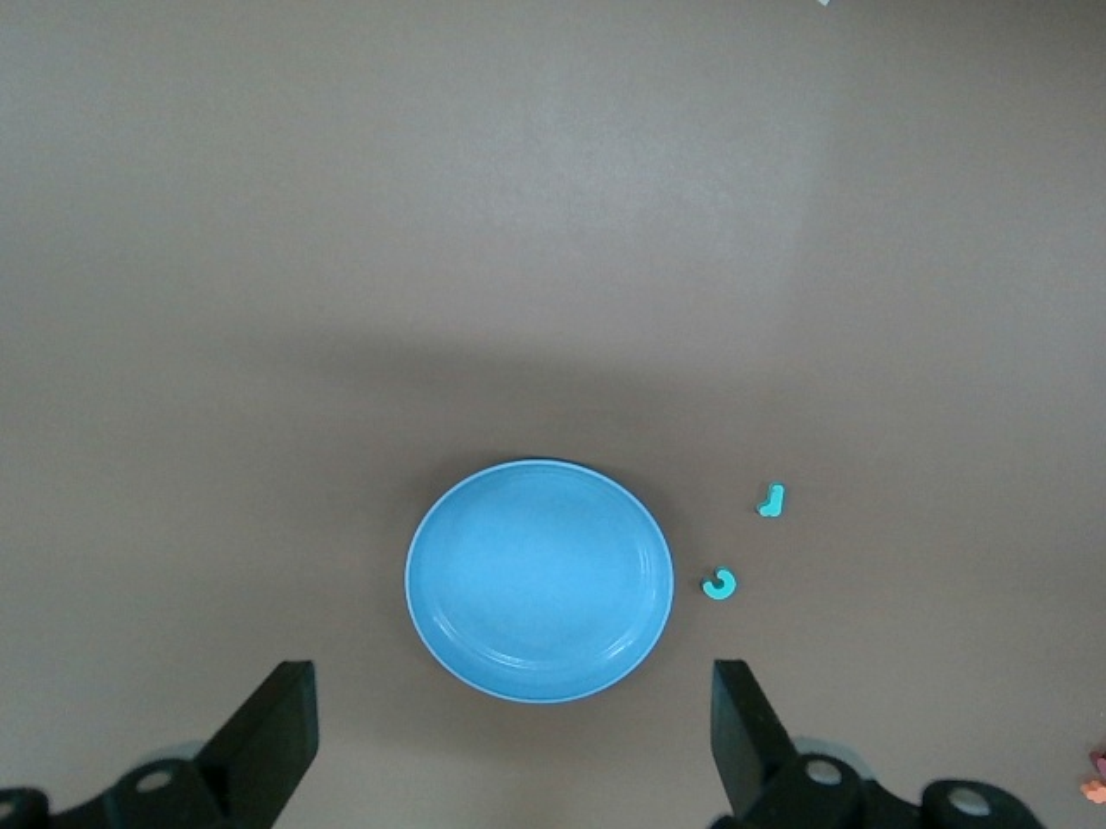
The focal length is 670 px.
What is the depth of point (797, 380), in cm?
48.0
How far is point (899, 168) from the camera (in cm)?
44.5
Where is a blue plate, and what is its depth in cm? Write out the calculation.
Pixel: (540, 565)
Edges: (406, 581), (673, 581)
Size in the image = 673 - 406 = 267 px
Real size ≈ 19.7 cm
Depth = focal length × real size / size in the image = 670 × 19.7 / 267 = 49.4 cm
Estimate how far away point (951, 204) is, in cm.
45.0
